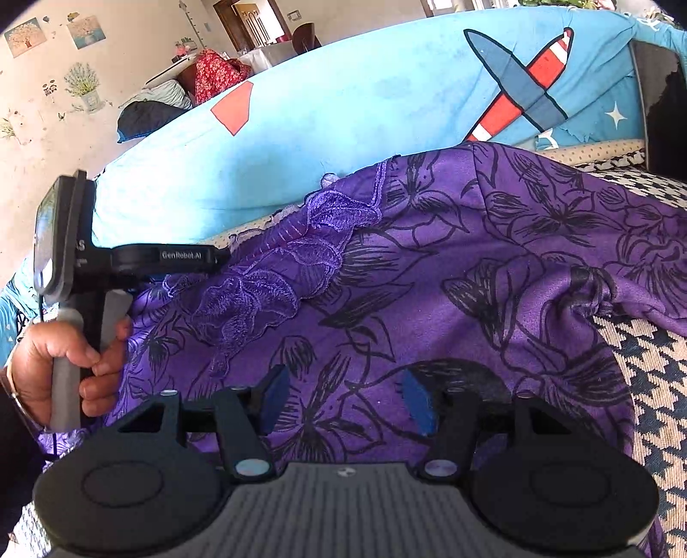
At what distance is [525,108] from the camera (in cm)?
23.8

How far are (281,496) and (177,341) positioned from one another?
0.856 ft

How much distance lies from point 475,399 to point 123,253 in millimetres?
226

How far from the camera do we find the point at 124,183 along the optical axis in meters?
0.371

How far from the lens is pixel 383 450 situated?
14.6 centimetres

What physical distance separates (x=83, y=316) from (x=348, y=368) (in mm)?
202

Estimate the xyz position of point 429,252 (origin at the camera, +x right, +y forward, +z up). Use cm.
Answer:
(5.5, 20.5, 3.0)

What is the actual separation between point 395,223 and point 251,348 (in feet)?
0.460

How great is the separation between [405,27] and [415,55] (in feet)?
0.124

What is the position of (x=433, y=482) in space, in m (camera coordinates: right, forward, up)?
(0.017, 0.052, -0.035)

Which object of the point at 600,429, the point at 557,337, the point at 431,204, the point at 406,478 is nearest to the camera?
the point at 406,478

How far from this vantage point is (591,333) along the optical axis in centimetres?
11.4

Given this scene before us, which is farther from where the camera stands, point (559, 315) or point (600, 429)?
point (559, 315)

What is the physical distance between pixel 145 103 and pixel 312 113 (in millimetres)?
1942

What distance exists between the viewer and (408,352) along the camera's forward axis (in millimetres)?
174

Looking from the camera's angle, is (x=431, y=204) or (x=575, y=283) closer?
(x=575, y=283)

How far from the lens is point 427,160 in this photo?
0.751 feet

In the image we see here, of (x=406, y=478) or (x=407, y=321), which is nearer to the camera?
(x=406, y=478)

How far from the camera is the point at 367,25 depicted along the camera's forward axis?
279.6cm

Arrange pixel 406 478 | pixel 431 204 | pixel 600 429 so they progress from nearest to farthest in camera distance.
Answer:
pixel 406 478
pixel 600 429
pixel 431 204

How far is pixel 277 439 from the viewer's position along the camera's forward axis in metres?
0.172

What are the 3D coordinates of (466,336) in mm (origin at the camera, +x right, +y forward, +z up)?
(63, 159, -20)

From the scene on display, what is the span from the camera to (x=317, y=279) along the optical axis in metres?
0.241
